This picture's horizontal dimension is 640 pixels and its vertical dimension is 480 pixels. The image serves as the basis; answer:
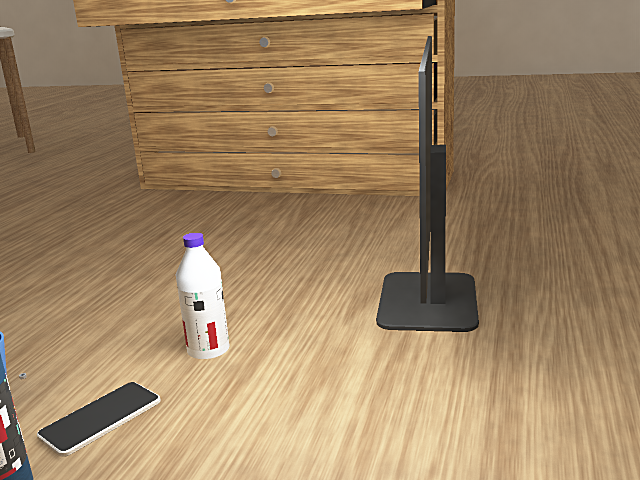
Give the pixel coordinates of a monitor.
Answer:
(405,285)

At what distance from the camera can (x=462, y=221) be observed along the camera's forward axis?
1585 mm

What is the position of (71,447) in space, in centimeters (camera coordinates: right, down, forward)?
(-31.9, 26.7, 86.2)

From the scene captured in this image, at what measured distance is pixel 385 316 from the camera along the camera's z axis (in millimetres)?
1140

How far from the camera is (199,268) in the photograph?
3.346ft

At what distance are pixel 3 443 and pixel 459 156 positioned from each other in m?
1.689

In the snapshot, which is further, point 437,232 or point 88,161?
point 88,161

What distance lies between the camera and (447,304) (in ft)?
3.831

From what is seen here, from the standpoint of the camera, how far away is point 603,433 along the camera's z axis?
2.741ft

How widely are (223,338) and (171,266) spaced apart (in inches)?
16.19

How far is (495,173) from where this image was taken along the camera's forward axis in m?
1.947

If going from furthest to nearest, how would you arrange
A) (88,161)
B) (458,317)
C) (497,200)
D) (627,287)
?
(88,161), (497,200), (627,287), (458,317)

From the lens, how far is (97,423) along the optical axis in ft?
2.975

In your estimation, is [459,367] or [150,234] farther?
[150,234]

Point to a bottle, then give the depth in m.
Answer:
(201, 301), 1.029 m

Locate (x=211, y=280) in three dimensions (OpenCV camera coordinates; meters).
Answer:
(-0.166, 0.062, 1.027)

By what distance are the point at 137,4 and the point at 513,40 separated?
2.642 metres

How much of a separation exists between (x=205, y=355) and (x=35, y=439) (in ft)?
0.894

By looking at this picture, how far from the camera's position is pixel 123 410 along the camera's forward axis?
3.056 ft
